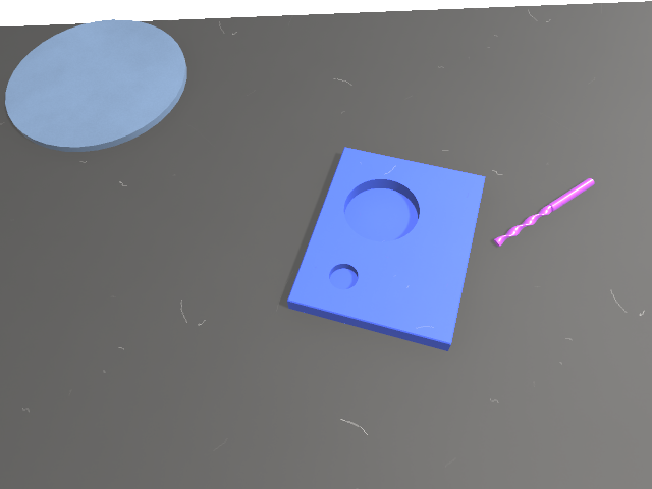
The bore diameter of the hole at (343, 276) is 0.013 metres.
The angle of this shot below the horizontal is 60°.
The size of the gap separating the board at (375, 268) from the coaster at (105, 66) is 0.104 metres.
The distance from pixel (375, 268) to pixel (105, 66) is 0.209 metres.
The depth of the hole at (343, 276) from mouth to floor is 0.005 metres.
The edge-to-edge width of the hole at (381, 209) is 0.036 metres.
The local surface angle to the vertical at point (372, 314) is 90°.
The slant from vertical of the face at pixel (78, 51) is 90°.
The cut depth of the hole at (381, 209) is 0.008 metres.
